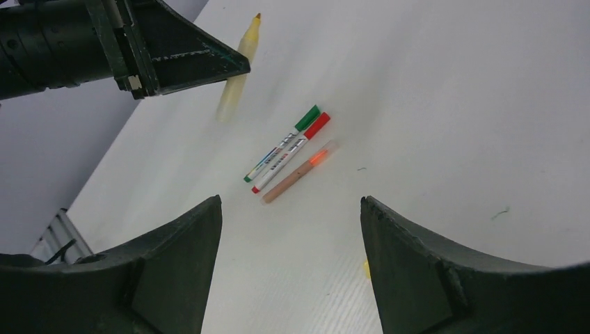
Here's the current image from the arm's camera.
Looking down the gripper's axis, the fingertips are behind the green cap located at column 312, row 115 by 22.6 centimetres.
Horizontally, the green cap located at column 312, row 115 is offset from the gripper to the right.
